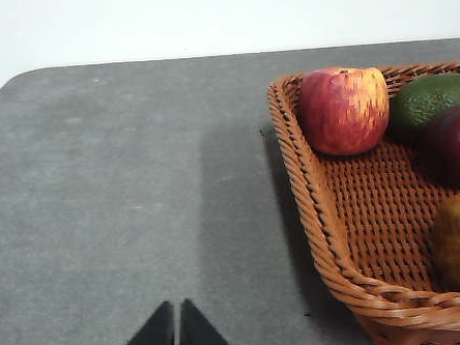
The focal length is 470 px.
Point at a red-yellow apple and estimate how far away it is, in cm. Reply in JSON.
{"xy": [343, 102], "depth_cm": 35.8}
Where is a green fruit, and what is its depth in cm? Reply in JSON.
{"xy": [429, 94], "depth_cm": 37.1}
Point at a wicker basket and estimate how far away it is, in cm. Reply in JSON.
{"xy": [367, 205], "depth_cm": 33.6}
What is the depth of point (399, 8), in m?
0.665
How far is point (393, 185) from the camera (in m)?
0.354
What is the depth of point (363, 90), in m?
0.356
